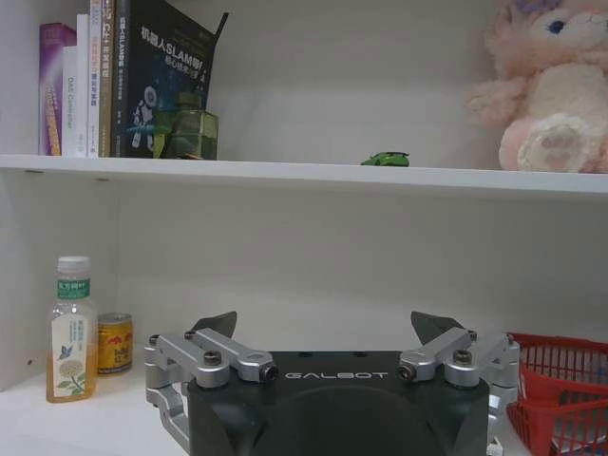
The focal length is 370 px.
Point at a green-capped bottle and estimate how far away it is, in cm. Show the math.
Pixel: (71, 328)
Edges: (70, 401), (76, 256)
Span in pixels = √((76 - 70)² + (401 - 256)²) = 145 px
Physical span ≈ 20.4 cm
Depth = focal length · physical span / span in pixels = 370 · 20.4 / 145 = 52.1 cm
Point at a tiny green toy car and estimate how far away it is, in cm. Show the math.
Pixel: (385, 158)
Edges: (366, 159), (408, 159)
Span in pixels = 408 - 366 = 42 px
Physical span ≈ 5.4 cm
Depth = focal length · physical span / span in pixels = 370 · 5.4 / 42 = 47.6 cm
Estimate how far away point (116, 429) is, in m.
0.472
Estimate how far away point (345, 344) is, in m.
0.662
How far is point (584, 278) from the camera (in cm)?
57.4
